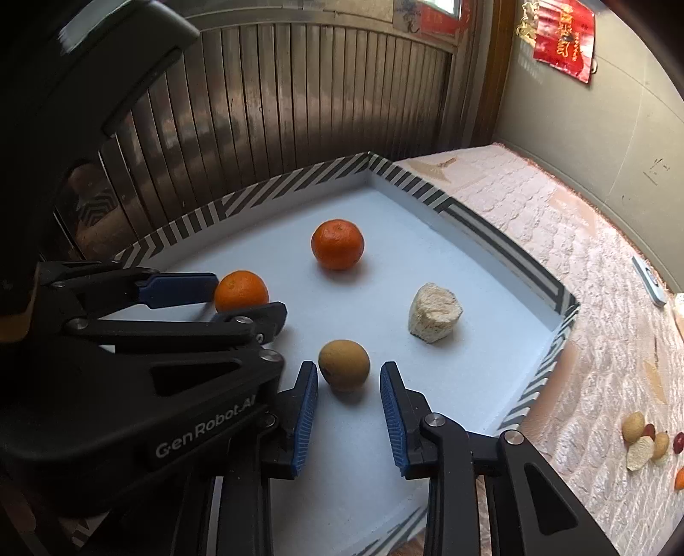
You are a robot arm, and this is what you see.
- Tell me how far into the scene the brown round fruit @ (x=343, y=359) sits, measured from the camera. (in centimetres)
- 10.9 cm.
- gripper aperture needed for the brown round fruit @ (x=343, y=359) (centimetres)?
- 2.2 cm.
